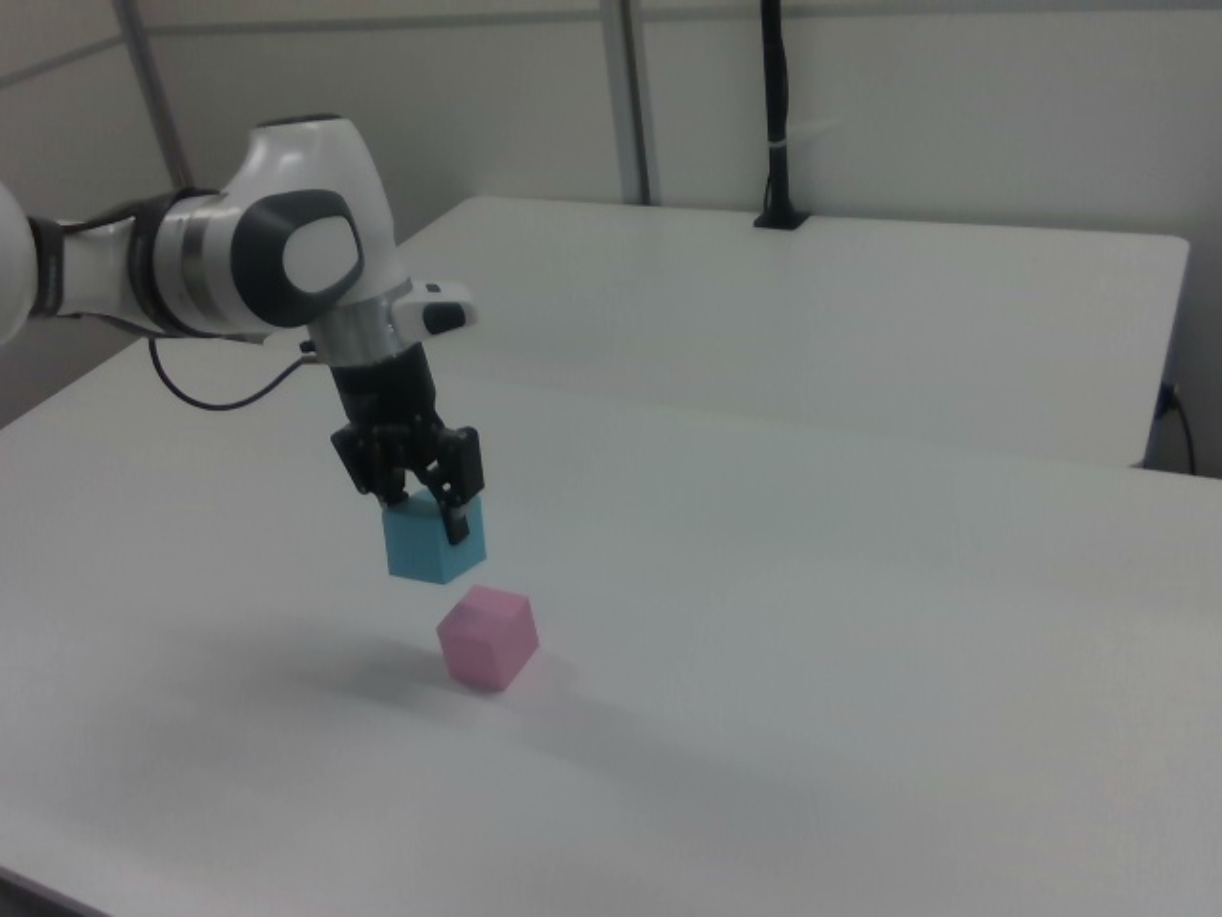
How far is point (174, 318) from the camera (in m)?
0.806
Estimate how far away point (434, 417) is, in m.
0.931
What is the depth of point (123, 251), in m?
0.799
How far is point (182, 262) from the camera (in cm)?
77.5
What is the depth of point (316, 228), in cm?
78.4
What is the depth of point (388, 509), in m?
0.991
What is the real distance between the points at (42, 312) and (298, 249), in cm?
16.7
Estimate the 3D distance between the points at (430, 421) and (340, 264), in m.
0.167
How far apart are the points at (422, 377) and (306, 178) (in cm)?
18.4
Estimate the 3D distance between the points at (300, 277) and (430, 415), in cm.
18.4
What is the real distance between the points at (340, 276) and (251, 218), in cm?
7.3
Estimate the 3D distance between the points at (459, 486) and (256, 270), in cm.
25.1
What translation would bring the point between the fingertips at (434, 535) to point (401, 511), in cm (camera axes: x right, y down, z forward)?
-2.9, -2.1, 0.4
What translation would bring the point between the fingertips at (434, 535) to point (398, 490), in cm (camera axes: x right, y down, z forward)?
-3.1, -3.9, 0.0
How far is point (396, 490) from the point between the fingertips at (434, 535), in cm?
5.1
